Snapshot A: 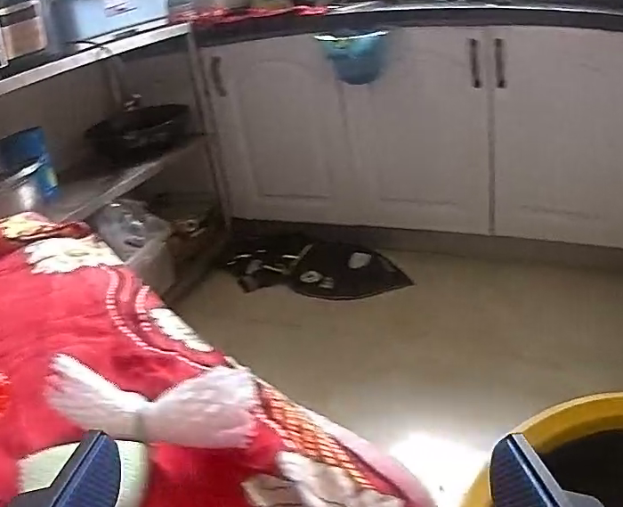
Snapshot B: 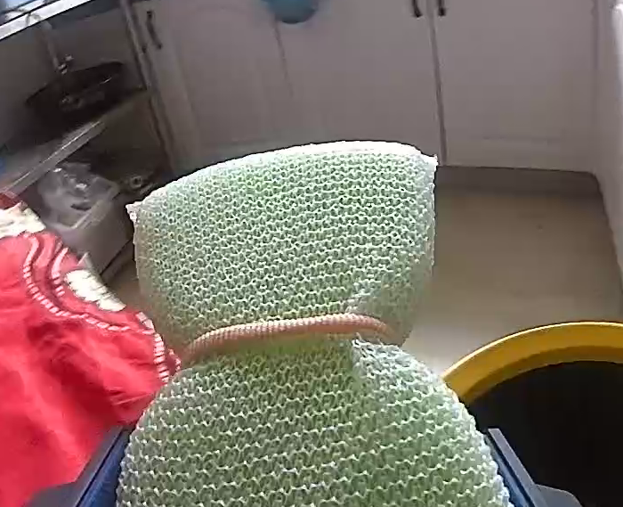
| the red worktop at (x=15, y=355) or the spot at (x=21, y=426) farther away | the red worktop at (x=15, y=355) |
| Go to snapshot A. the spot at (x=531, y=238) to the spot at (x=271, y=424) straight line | 1.30 metres |
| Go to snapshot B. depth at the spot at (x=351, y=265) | 0.11 metres |
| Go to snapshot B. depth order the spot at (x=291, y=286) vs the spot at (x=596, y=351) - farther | the spot at (x=596, y=351) |
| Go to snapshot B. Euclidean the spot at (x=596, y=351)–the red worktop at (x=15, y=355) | 0.41 metres |
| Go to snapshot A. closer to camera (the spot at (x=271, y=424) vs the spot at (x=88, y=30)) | the spot at (x=271, y=424) |
